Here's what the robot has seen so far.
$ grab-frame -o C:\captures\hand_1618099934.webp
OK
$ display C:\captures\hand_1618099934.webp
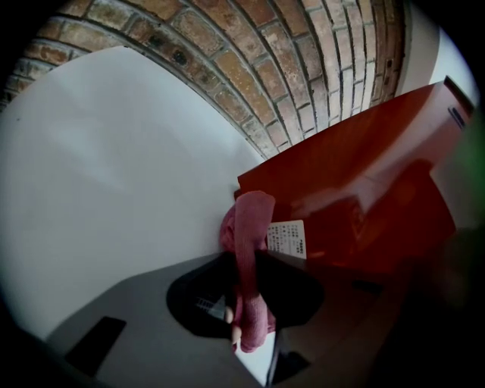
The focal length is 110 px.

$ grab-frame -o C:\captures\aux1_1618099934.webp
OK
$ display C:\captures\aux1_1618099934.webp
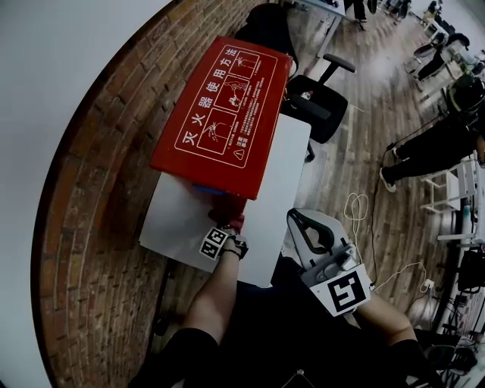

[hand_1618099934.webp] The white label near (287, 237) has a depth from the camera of 107 millimeters.
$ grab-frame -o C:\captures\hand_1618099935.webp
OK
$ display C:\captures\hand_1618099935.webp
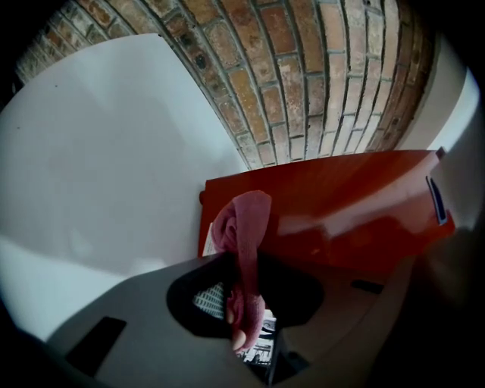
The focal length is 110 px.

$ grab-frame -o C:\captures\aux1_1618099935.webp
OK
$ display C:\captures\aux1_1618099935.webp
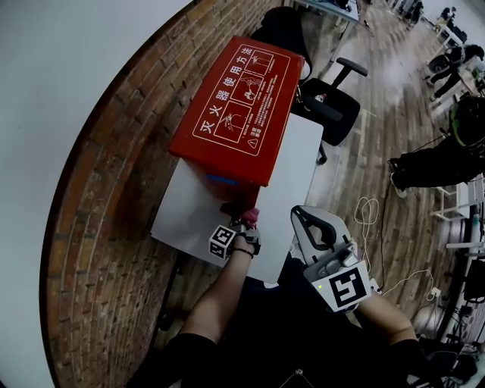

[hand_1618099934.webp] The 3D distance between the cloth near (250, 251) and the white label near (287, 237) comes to 42 millimeters.
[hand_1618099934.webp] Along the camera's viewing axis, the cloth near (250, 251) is 92 millimeters out.
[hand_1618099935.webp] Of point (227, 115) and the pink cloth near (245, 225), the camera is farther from point (227, 115).
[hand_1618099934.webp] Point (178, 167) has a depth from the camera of 105 millimeters.
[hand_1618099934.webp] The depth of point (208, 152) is 160 millimeters.
